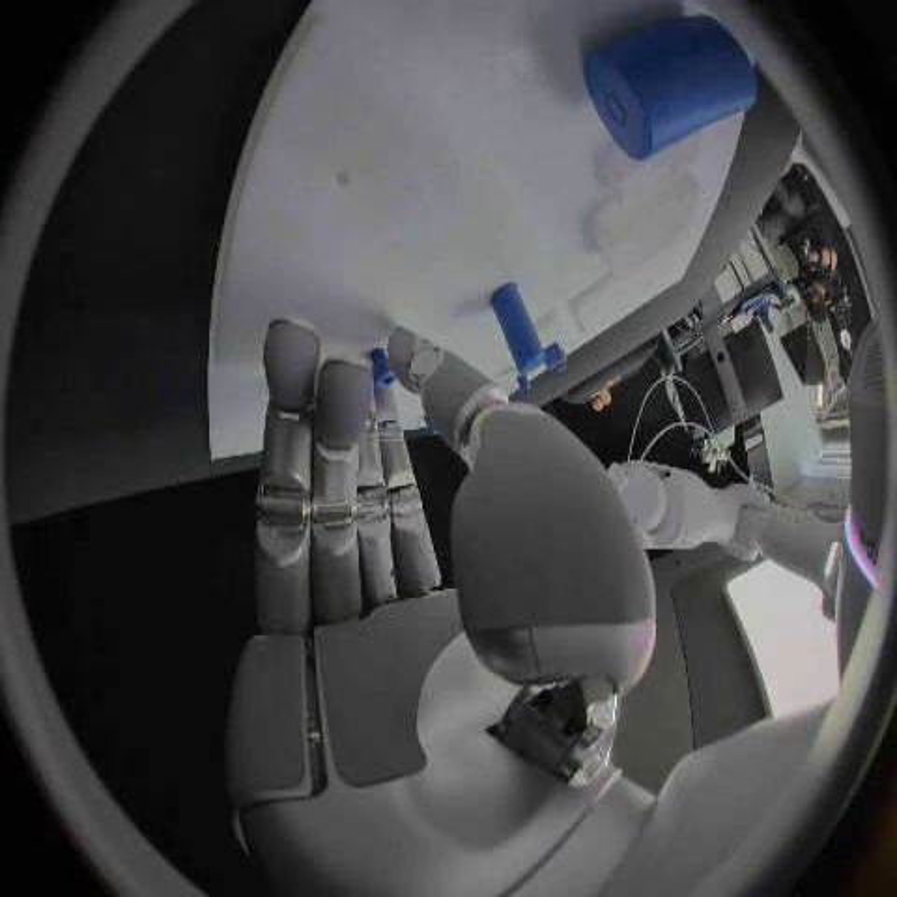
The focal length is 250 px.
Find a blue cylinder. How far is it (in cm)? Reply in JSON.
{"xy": [518, 327], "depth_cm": 11.9}
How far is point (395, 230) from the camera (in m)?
0.076
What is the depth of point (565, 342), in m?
0.271
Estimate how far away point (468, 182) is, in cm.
6.9
